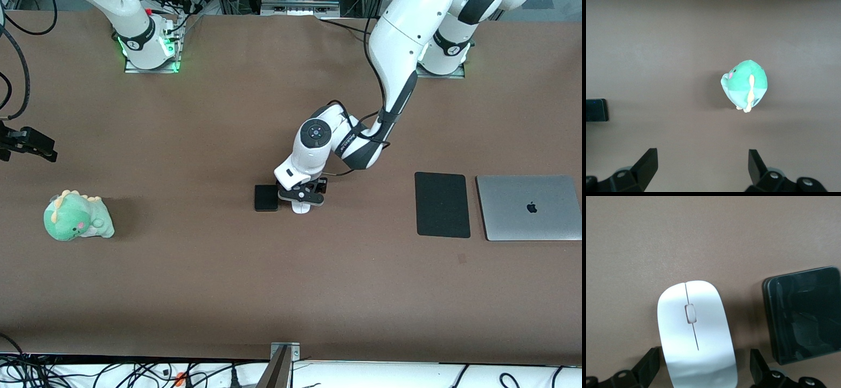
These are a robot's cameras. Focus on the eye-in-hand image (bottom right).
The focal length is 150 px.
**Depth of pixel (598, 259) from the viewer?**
14.1cm

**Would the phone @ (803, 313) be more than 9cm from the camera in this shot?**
yep

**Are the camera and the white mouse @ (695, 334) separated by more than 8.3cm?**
yep

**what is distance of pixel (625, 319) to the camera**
14.6cm

